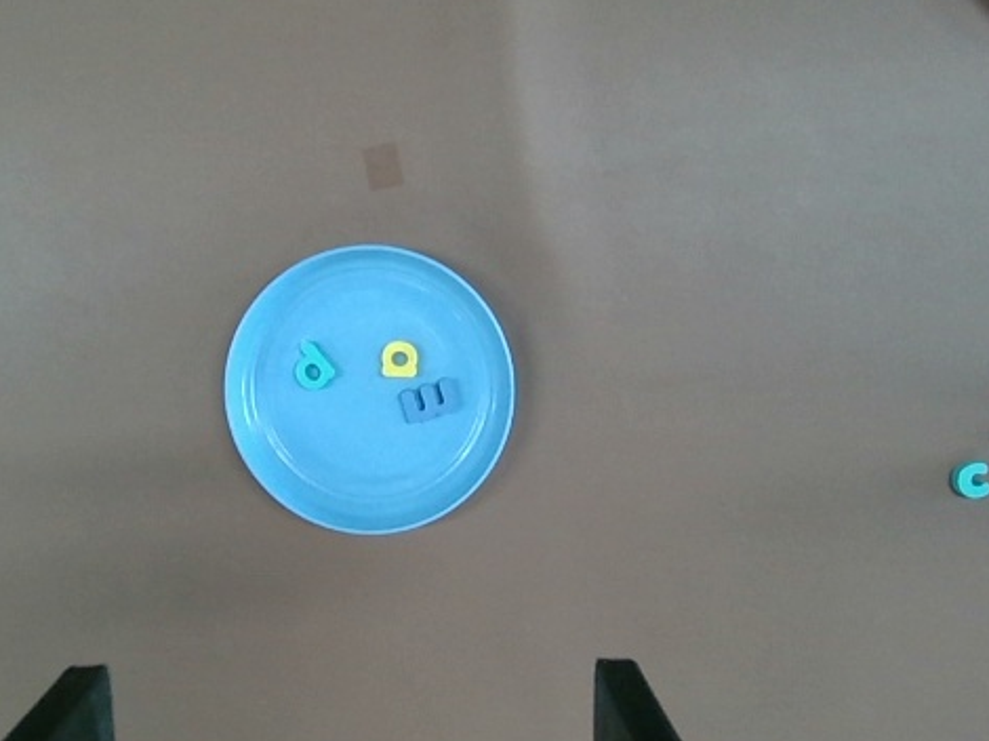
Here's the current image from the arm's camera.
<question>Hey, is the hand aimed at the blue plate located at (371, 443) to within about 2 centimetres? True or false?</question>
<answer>false</answer>
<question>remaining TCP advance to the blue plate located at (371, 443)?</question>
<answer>~41.3 centimetres</answer>
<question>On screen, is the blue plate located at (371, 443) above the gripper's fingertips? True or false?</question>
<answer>true</answer>
